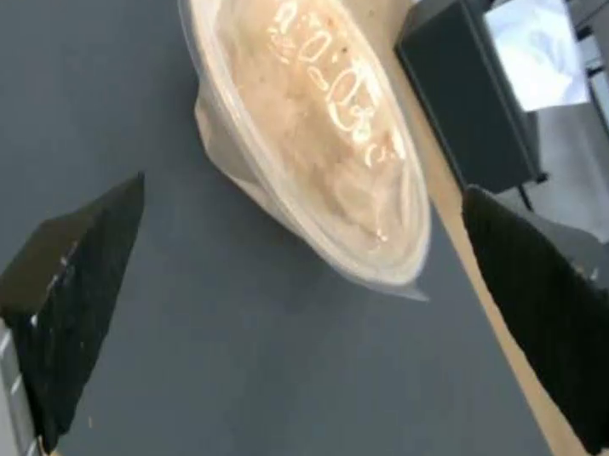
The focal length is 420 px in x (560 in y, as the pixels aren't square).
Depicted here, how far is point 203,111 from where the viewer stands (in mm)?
244

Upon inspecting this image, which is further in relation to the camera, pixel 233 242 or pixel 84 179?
pixel 233 242

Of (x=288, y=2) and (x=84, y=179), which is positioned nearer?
(x=84, y=179)

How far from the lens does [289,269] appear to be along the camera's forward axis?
28.6cm

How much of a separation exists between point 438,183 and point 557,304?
430mm

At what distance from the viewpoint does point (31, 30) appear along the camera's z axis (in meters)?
0.188

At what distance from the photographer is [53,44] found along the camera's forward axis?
19.4cm

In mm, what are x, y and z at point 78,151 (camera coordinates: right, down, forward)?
(-111, -28, 194)

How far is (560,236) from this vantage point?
9.9 cm

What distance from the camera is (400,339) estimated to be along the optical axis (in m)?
0.371

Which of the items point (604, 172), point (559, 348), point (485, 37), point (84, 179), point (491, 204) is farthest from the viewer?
point (604, 172)

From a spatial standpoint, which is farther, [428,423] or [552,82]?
[552,82]

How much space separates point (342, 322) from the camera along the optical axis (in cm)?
31.7

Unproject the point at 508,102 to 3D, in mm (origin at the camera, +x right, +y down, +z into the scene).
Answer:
(234, -109, 489)

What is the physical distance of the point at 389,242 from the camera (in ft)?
0.916

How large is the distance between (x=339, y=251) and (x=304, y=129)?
8.3cm

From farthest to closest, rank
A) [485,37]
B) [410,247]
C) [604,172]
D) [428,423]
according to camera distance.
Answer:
[604,172] > [485,37] > [428,423] > [410,247]

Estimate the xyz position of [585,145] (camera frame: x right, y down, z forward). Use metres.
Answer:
(1.651, -0.367, 2.546)

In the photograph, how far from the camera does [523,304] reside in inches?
4.21

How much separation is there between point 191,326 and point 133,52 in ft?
0.401

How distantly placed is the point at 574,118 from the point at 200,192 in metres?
2.930

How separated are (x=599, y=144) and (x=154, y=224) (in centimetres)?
292.8

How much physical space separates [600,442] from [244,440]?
0.179 meters
